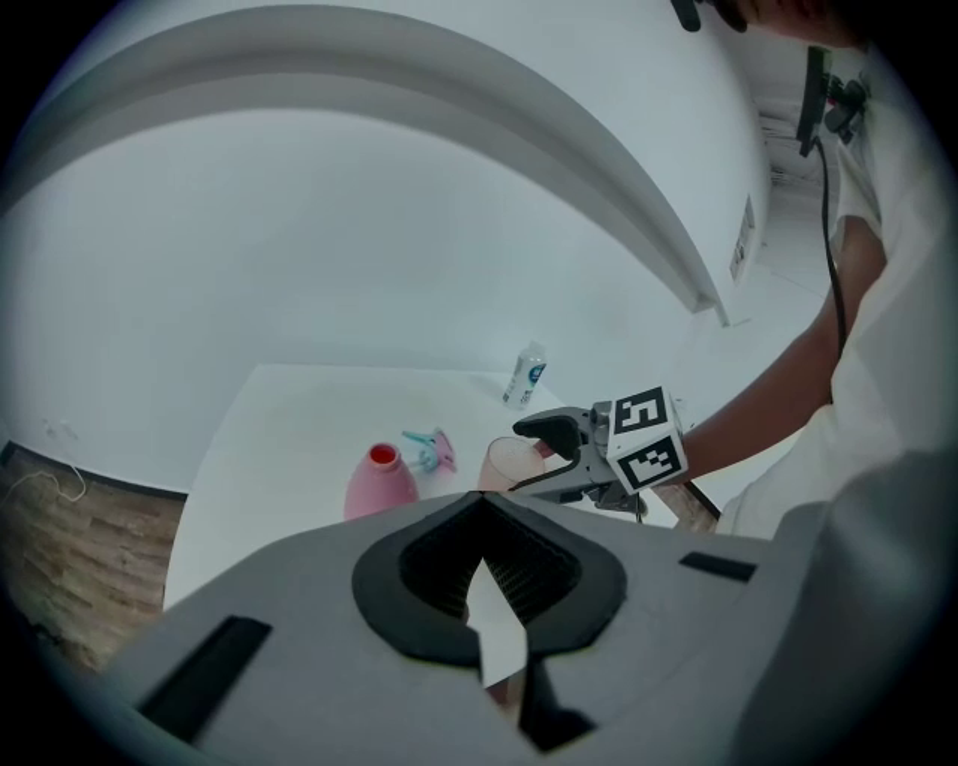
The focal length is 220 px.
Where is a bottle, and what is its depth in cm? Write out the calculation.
Position in the image: (530, 362)
Opposite edges: (510, 408), (539, 344)
Span in the image = √((539 − 510)² + (408 − 344)²) = 70 px
True span ≈ 17.5 cm
Distance from the camera = focal length × true span / span in the image = 220 × 17.5 / 70 = 55.0 cm
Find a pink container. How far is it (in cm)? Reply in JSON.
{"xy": [380, 482], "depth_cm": 16.9}
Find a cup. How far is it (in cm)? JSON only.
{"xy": [514, 461], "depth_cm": 28.3}
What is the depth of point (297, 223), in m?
0.34
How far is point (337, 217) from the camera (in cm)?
37.1
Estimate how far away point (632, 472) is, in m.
0.18
